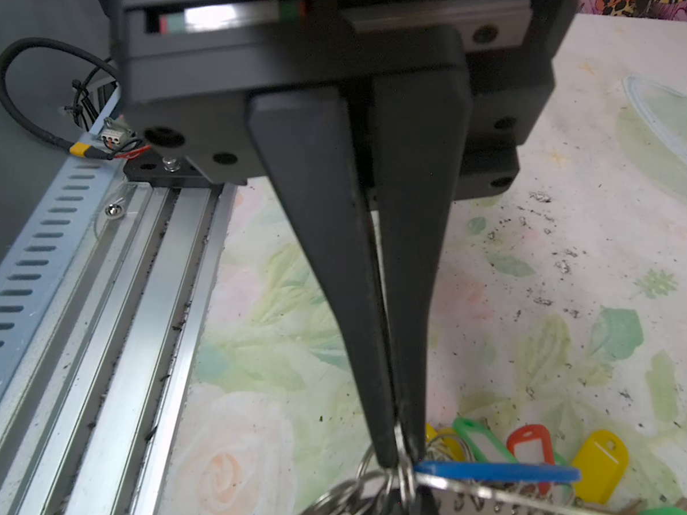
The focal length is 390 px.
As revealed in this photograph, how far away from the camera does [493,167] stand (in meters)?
0.12

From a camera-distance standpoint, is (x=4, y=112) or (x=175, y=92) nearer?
(x=175, y=92)

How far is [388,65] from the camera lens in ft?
0.27

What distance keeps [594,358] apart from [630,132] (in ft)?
0.87

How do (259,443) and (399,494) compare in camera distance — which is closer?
(399,494)

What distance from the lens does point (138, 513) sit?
0.19 meters

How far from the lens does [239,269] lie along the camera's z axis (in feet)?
0.89

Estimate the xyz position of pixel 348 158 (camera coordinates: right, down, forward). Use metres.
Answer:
(0.002, -0.019, 0.083)

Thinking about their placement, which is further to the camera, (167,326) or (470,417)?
(167,326)

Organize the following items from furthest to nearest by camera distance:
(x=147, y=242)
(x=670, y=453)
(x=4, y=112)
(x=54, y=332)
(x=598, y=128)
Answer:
1. (x=4, y=112)
2. (x=598, y=128)
3. (x=147, y=242)
4. (x=54, y=332)
5. (x=670, y=453)

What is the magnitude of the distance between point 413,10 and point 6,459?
0.26 m

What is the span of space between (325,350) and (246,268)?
0.264ft

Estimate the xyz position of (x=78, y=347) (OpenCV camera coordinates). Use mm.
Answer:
(-146, 49, 245)

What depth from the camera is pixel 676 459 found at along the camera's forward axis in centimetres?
17.6

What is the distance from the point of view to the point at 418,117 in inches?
3.18

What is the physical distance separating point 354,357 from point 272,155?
0.04 m

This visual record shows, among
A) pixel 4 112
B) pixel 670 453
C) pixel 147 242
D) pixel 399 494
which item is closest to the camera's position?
pixel 399 494

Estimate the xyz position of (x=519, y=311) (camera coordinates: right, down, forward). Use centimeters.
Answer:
(11.7, 3.4, 23.8)

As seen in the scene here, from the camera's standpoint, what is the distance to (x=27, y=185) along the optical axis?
1.078ft

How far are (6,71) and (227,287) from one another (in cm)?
32.4

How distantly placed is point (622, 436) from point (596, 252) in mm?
131

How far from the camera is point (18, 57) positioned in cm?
43.5

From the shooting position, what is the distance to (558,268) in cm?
25.7
